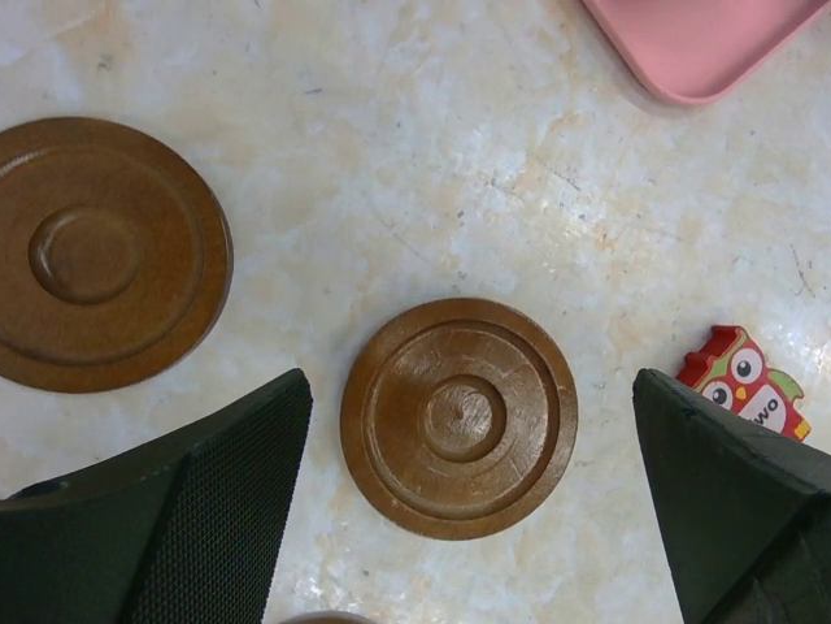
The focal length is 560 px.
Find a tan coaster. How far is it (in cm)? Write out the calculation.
Location: (74, 254)
Endpoints: (74, 118), (74, 391)
Size in the image = 391 − 118 = 273 px
Physical size ≈ 10.8 cm
Distance = focal length × physical size ÷ size in the image = 560 × 10.8 ÷ 273 = 22.2 cm
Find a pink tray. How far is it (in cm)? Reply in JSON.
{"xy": [694, 44], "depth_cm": 28.9}
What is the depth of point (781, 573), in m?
0.079
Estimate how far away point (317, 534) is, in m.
0.249
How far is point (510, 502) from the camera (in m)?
0.259
